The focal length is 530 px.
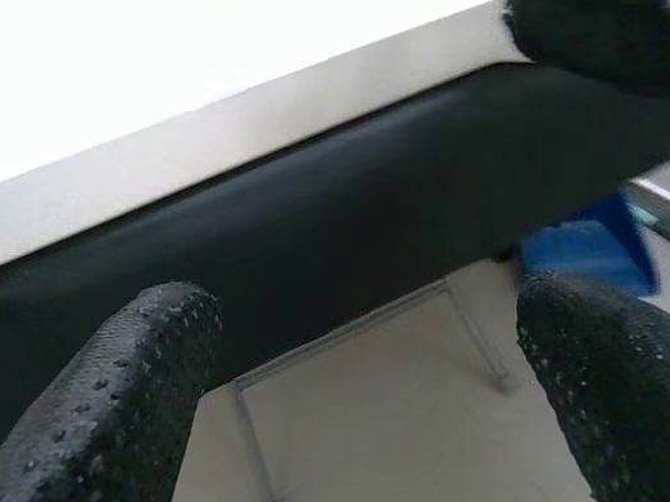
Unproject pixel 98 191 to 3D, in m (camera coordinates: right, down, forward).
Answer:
(-0.106, -0.027, 0.233)

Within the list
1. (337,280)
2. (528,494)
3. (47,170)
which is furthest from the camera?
(528,494)

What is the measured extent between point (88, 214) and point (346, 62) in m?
0.140

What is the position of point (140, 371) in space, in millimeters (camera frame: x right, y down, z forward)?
(-26, 16, 68)

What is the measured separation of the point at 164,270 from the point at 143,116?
7.3 centimetres

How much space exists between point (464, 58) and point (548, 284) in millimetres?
211

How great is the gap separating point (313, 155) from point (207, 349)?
0.189 meters

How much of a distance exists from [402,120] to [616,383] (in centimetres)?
22.5

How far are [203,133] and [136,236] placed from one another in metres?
0.060

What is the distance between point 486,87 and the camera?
0.287 metres

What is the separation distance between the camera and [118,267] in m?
0.250

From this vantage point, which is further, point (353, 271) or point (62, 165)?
point (353, 271)

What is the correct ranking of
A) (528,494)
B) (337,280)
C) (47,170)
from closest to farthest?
(47,170), (337,280), (528,494)

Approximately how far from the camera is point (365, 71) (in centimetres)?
26.0

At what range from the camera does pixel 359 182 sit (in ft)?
0.894

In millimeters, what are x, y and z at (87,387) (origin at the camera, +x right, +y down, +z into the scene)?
(-30, 17, 63)

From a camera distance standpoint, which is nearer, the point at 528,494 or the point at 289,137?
the point at 289,137

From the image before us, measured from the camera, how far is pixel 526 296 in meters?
0.100

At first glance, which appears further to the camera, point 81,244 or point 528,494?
point 528,494

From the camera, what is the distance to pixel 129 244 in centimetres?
25.2

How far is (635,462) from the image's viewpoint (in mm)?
68

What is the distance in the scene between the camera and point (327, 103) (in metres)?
0.260

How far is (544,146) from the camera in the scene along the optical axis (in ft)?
1.001
